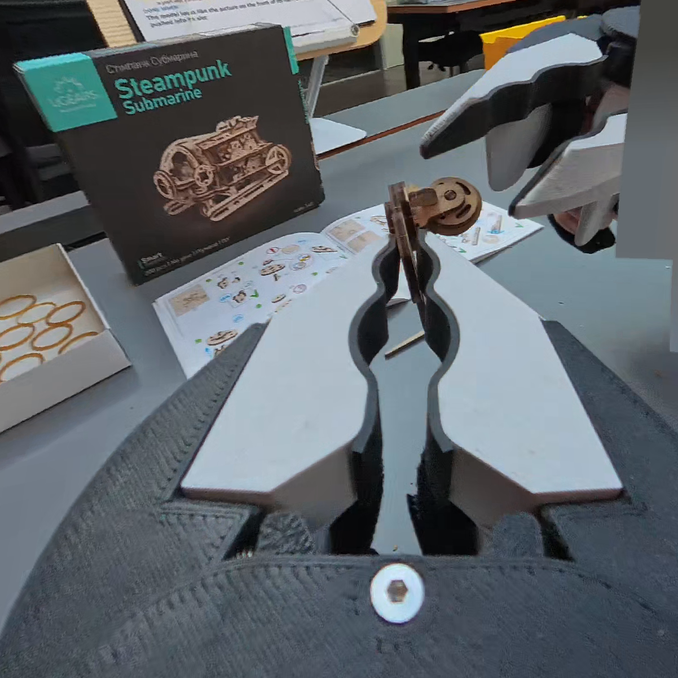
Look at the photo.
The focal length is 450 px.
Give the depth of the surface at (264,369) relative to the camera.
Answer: 90 mm
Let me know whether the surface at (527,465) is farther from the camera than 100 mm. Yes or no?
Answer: no
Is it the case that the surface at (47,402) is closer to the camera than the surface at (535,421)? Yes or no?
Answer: no
